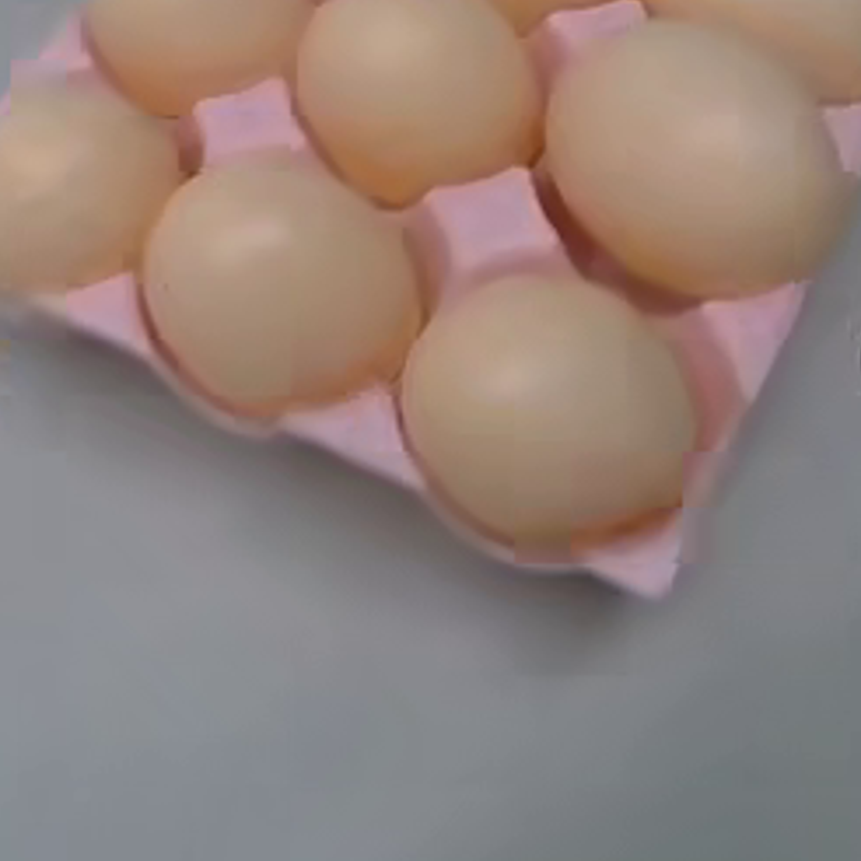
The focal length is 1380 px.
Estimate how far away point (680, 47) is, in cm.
20.9
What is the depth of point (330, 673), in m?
0.197
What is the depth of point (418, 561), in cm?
21.0
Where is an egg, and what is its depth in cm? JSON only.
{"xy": [544, 397], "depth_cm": 18.3}
